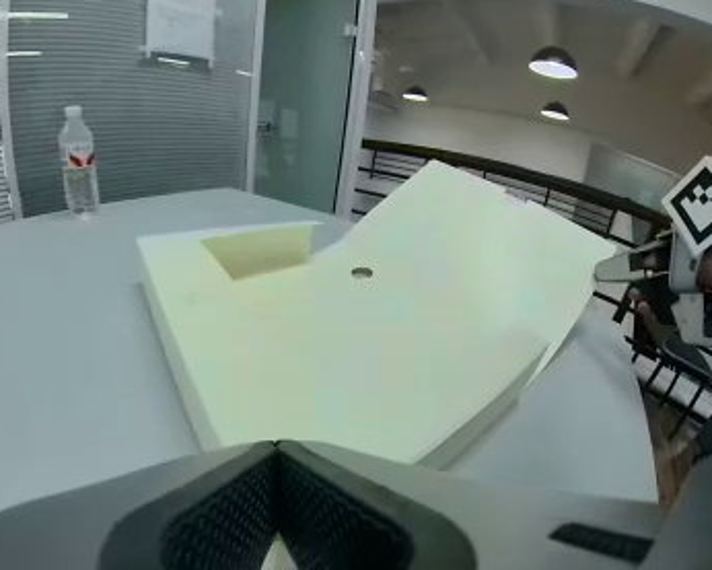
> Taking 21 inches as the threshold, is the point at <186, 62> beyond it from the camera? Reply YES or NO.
YES
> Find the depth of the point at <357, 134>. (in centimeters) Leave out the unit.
216.0
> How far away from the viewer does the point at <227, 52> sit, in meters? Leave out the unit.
1.134
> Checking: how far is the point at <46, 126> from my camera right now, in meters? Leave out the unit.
0.643
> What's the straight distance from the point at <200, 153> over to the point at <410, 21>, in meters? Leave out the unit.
4.032
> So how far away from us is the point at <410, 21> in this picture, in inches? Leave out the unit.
140.6
